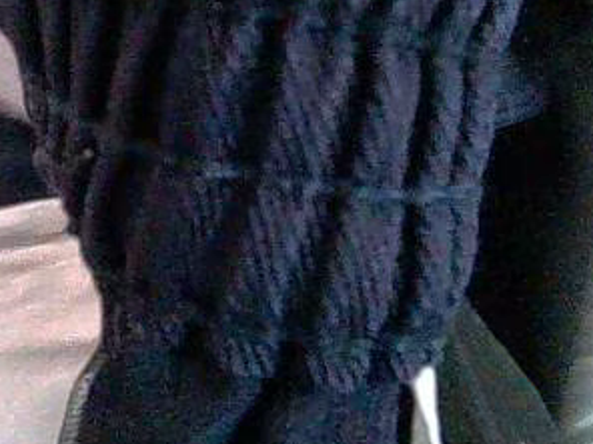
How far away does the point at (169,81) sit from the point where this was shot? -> In camera coordinates, the point at (169,81) has a depth of 5.9 centimeters.
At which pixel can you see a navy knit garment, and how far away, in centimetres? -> (247,35), 5.9 centimeters
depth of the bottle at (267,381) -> I can't see the bottle here.
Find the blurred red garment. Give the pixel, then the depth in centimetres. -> I can't answer that: there isn't a blurred red garment in the photo.
